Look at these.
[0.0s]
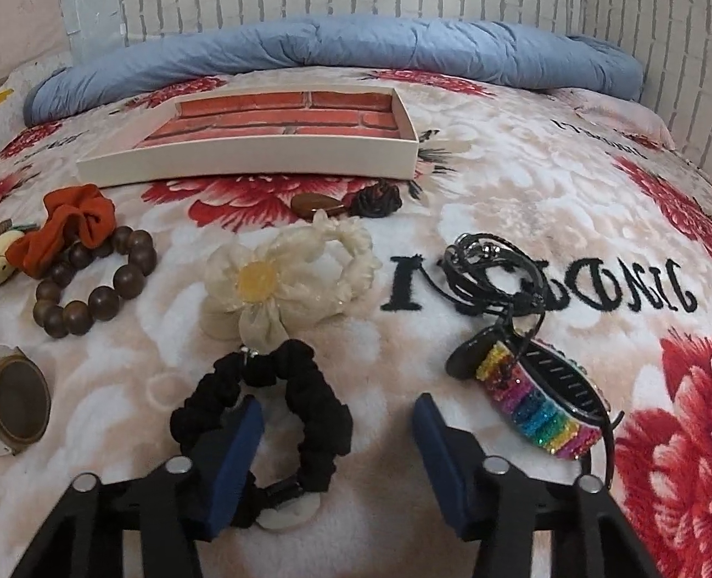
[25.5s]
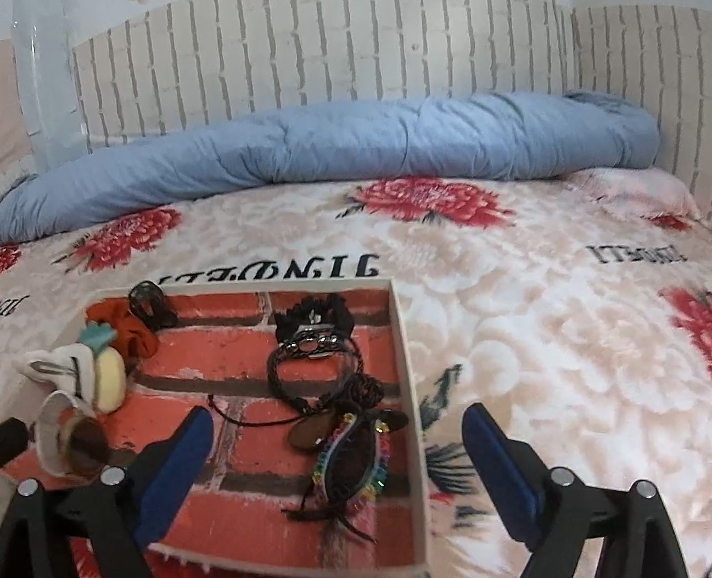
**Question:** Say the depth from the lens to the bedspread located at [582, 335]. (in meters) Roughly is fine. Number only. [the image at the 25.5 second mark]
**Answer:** 0.26

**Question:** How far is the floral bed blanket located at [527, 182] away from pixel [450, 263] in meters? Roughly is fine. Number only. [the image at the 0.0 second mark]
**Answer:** 0.18

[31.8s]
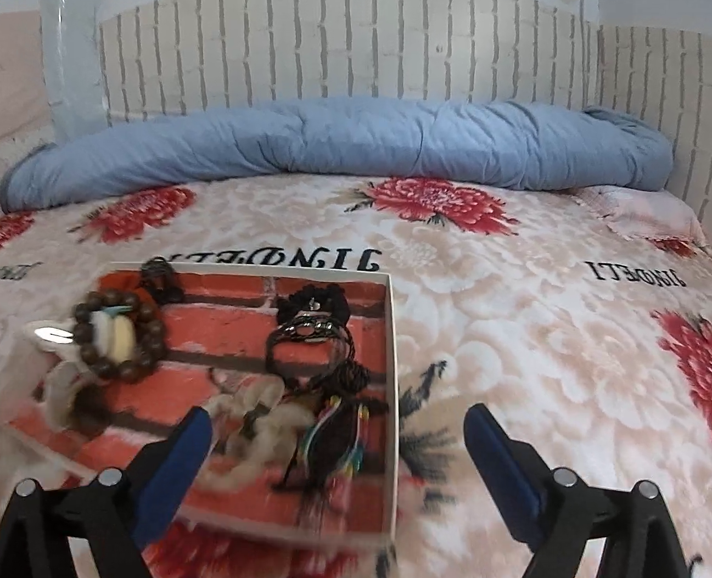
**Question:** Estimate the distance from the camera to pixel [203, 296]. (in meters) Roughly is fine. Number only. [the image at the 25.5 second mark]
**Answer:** 0.31

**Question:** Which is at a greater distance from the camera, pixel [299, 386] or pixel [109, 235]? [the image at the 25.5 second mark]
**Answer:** pixel [109, 235]

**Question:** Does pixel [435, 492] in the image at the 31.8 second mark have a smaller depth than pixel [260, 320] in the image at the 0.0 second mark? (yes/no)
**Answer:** no

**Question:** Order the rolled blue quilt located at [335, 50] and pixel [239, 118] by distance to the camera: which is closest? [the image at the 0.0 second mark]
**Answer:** pixel [239, 118]

